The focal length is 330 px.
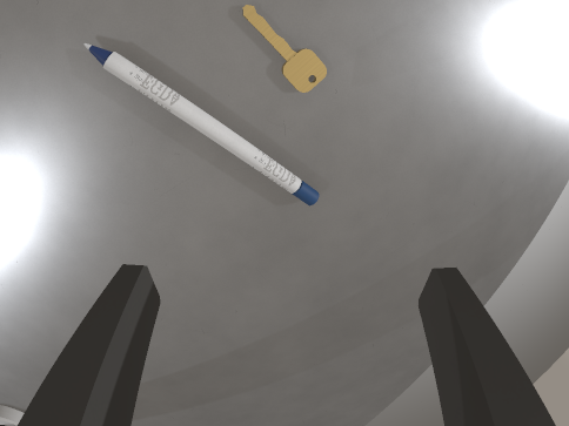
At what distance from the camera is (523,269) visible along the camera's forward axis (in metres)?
1.417

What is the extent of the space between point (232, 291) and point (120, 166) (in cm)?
11.0

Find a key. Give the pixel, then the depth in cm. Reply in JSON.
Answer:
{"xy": [294, 60], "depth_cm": 14.7}

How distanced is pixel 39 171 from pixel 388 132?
199 millimetres

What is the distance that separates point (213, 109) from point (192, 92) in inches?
0.54

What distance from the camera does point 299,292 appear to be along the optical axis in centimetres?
23.1

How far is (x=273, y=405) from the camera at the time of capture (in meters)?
0.316

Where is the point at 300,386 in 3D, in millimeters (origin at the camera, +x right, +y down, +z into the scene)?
(16, 176, 304)

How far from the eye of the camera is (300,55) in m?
0.147

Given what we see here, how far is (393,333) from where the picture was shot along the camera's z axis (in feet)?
0.945

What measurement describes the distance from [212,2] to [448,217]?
0.208m

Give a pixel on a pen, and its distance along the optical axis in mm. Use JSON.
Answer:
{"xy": [202, 122], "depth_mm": 148}

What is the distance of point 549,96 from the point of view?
0.189m

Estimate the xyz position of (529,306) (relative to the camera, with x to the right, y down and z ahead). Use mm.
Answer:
(1586, 610, 1686)

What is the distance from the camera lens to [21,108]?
0.422 ft

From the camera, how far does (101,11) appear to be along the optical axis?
11.8cm
